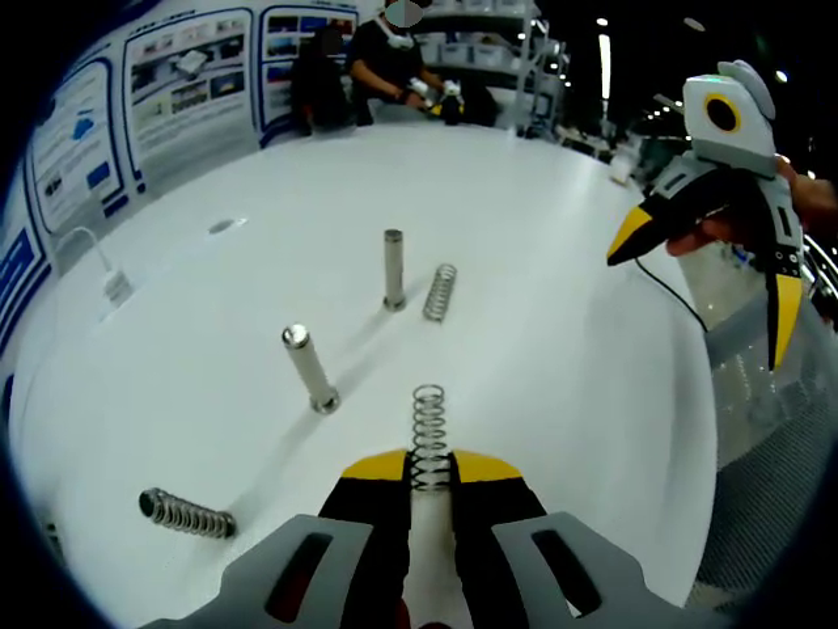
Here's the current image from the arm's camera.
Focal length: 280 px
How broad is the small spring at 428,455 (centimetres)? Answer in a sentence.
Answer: Width-wise, the small spring at 428,455 comes in at 1.6 cm.
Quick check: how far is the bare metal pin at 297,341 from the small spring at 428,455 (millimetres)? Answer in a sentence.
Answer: The 3D distance between the bare metal pin at 297,341 and the small spring at 428,455 comes to 80 mm.
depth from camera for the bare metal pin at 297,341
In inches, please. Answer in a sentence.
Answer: The depth of the bare metal pin at 297,341 is 3.9 in.
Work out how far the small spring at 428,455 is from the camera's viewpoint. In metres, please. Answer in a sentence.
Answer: Looking through the camera, the small spring at 428,455 is about 0.124 m away.
